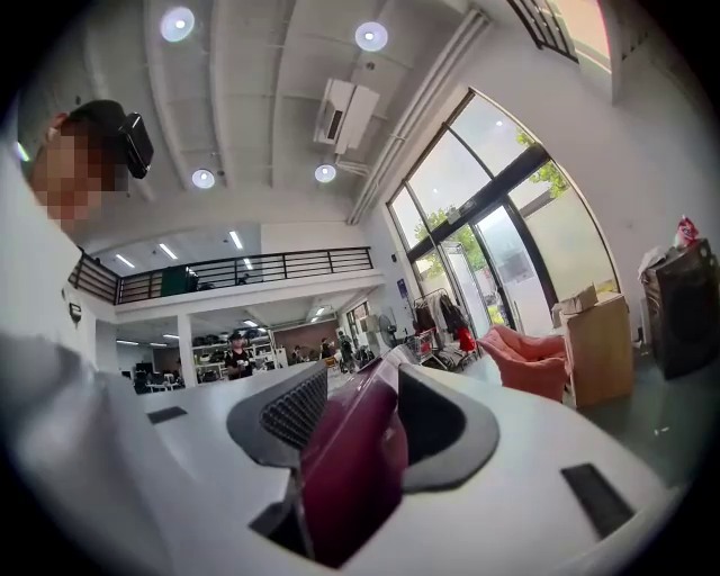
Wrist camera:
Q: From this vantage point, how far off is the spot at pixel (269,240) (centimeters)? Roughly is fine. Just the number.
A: 455
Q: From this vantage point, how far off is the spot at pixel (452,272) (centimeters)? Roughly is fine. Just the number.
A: 317
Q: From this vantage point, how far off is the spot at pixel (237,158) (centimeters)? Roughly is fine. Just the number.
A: 351
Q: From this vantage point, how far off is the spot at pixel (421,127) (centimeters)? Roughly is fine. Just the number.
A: 275
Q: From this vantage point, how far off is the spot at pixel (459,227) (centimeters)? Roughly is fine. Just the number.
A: 286
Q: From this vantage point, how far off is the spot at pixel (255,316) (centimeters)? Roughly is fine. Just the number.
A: 536
